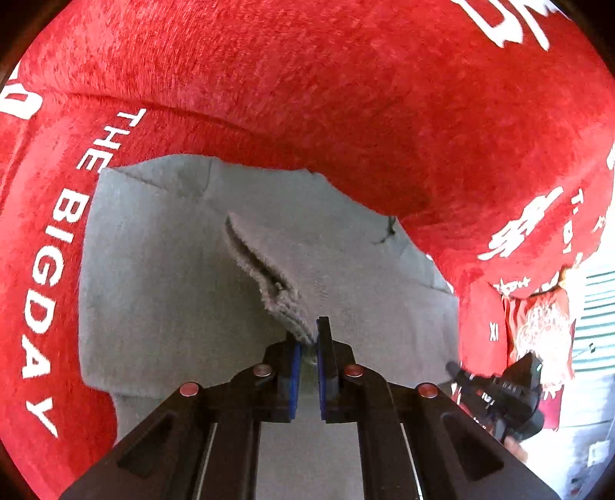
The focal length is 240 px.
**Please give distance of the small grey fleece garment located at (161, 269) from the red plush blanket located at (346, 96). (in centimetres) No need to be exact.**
Approximately 20 centimetres.

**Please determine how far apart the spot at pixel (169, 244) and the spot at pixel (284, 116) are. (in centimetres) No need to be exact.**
Roughly 14 centimetres.

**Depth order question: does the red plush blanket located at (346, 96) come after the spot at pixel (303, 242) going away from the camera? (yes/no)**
no

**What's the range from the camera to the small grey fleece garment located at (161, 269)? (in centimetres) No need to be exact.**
Around 14 centimetres.

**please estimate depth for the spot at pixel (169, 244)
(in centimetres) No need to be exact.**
I'd say 15 centimetres.

